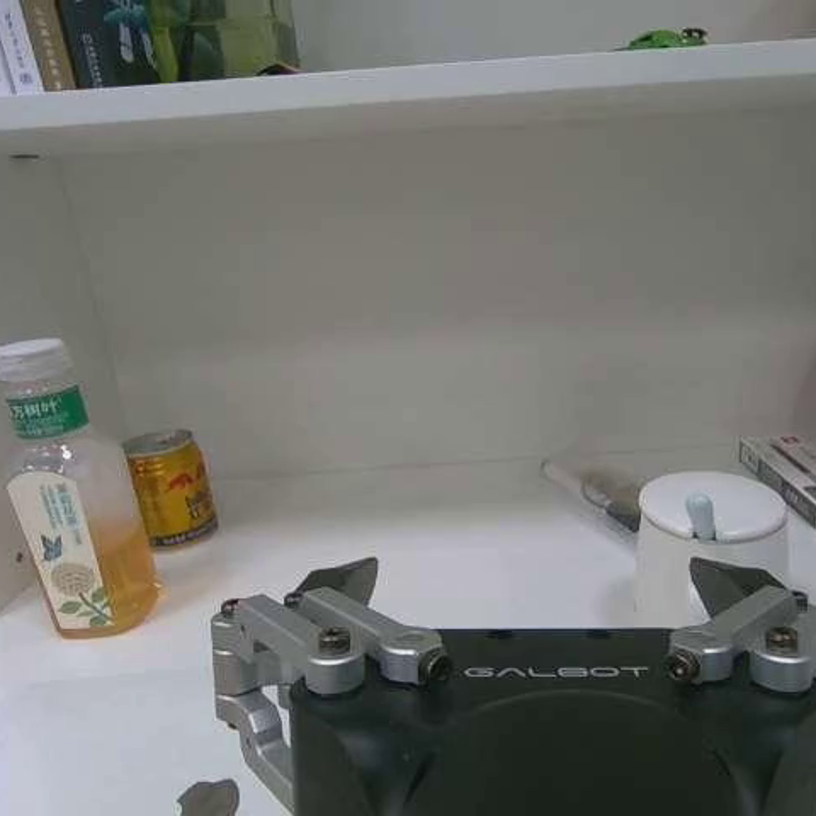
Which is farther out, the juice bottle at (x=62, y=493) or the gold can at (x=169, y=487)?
I think the gold can.

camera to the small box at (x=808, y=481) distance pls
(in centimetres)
That's 57 cm.

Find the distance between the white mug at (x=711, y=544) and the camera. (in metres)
Estimated at 0.36 m.

